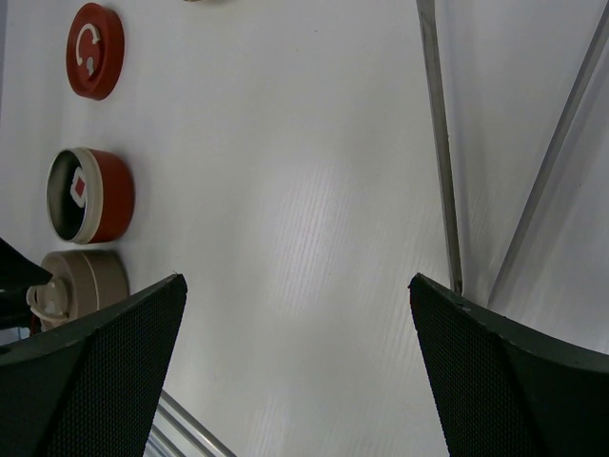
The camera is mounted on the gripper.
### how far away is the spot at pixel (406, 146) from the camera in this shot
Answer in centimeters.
About 25.0 centimeters from the camera.

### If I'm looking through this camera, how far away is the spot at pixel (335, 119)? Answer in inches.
Depth: 11.1 inches.

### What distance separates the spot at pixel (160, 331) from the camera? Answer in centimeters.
Around 12.3 centimeters.

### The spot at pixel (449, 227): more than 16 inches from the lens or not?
no

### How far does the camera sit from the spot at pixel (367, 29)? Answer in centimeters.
26.4 centimeters from the camera.

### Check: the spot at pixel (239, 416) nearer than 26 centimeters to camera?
no

